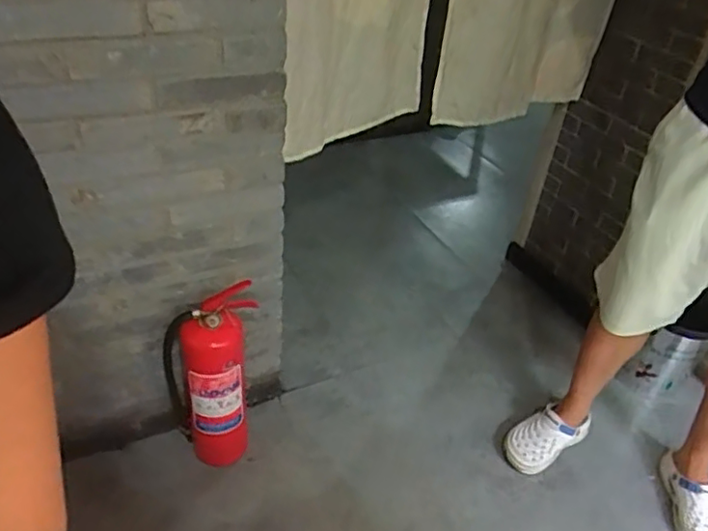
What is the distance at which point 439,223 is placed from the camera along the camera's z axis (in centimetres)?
245.4

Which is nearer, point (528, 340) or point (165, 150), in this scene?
point (165, 150)

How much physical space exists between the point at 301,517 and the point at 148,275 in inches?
25.13

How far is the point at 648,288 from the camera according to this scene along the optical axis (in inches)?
45.32

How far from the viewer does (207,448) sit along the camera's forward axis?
57.27 inches

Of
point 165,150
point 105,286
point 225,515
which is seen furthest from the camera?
point 225,515

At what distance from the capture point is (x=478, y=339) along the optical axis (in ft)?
6.175

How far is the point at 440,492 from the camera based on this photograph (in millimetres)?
1420

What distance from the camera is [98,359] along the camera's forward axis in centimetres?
128.3

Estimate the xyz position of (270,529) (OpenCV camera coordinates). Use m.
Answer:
(-0.184, 0.582, 1.329)

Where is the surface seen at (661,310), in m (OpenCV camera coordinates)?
(0.596, 0.087, 1.170)

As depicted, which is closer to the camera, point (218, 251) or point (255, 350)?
point (218, 251)

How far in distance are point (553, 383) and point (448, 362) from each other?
0.989 ft

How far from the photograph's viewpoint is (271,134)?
3.707 ft

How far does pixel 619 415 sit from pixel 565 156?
2.721 feet

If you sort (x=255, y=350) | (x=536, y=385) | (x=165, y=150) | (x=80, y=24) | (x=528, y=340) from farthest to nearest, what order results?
(x=528, y=340)
(x=536, y=385)
(x=255, y=350)
(x=165, y=150)
(x=80, y=24)

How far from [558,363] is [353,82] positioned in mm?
1048

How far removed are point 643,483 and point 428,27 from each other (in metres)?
1.216

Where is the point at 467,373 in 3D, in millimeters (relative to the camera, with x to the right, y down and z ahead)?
(326, 309, 1735)

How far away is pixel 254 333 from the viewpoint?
1.466 m

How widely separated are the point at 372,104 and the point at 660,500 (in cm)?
118.9

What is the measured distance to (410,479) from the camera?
1.446 meters
